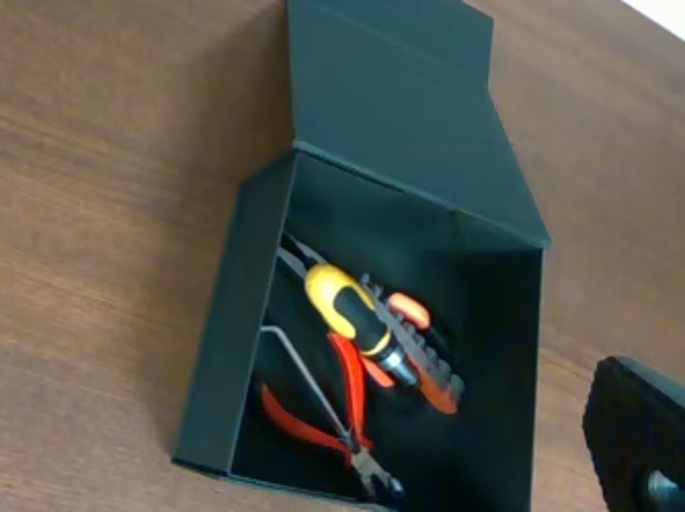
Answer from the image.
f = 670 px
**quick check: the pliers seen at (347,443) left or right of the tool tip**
It's right for the pliers seen at (347,443).

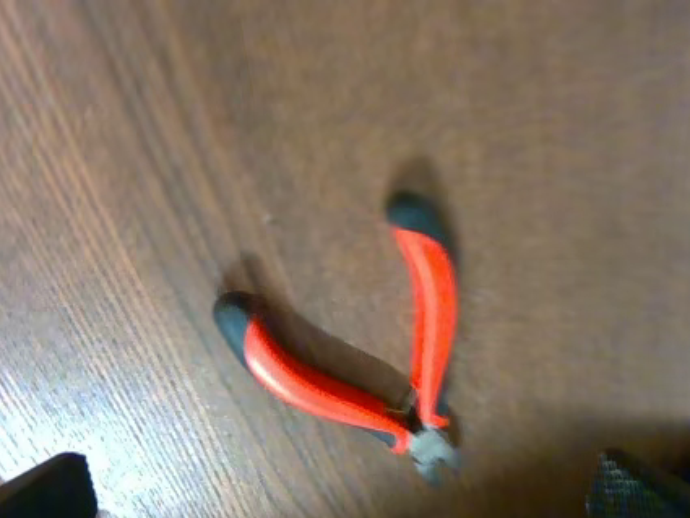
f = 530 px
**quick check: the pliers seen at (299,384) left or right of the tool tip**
It's left for the pliers seen at (299,384).

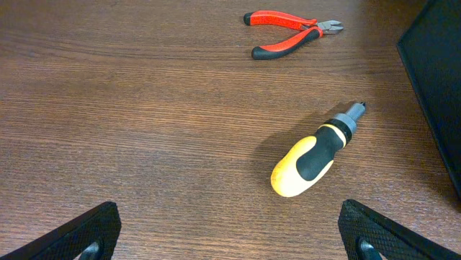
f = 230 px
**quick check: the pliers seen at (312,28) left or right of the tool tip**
It's right for the pliers seen at (312,28).

